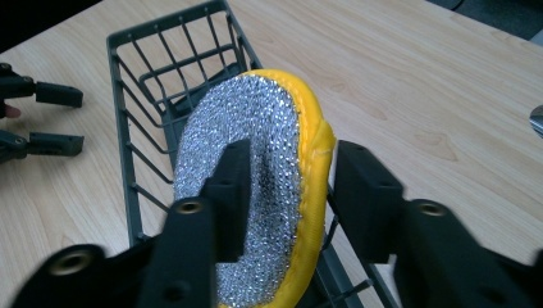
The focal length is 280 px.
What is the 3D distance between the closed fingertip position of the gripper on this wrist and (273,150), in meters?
0.01

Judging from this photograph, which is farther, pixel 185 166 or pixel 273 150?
pixel 185 166

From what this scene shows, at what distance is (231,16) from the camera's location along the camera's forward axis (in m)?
0.20

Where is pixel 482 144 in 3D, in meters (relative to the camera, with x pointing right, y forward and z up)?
(0.181, 0.236, 0.008)

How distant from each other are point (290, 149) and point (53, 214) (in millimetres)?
251

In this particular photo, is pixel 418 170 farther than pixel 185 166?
Yes

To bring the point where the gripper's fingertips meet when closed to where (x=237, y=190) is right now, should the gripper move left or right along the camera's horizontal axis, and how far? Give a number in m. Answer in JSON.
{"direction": "left", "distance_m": 0.018}

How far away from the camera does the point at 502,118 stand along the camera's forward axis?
0.809 feet

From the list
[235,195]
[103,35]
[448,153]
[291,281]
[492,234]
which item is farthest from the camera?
[103,35]

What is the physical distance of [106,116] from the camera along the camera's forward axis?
0.30 metres

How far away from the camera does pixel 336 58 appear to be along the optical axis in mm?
307

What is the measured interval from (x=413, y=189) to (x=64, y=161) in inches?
12.89

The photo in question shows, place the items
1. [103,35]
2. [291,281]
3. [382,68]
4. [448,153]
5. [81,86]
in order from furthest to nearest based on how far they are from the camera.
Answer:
1. [103,35]
2. [81,86]
3. [382,68]
4. [448,153]
5. [291,281]

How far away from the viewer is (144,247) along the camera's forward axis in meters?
0.07

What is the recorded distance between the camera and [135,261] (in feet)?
0.21

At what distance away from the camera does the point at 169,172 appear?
0.26 metres

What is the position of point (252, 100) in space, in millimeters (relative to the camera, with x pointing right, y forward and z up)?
(-7, 113, 22)

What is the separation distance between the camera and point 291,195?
11.4cm

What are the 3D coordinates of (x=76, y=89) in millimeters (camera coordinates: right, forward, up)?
(-211, 299, 70)

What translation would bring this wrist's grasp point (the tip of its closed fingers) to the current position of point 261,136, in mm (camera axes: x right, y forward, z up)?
(-12, -2, 13)

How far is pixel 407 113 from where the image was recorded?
0.855 ft

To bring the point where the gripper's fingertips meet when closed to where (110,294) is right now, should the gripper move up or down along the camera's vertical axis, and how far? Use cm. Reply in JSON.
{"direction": "down", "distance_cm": 2.3}

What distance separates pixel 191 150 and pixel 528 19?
1.66m

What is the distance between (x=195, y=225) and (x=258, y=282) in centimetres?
6.7

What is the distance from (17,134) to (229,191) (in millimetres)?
355

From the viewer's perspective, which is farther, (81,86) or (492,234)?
(81,86)
